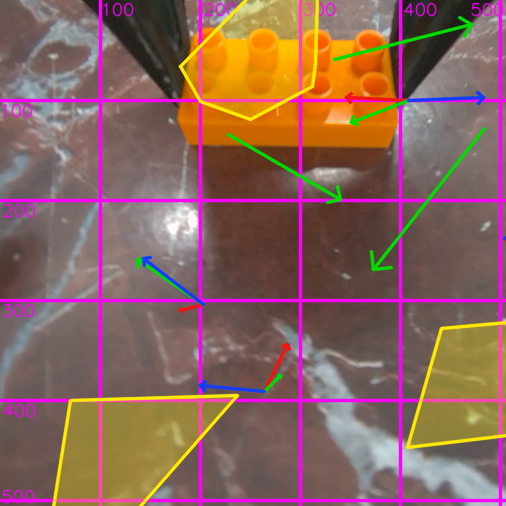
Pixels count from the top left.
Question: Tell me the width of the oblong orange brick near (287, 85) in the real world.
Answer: 0.032 m

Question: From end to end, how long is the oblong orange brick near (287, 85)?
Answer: 0.062 m

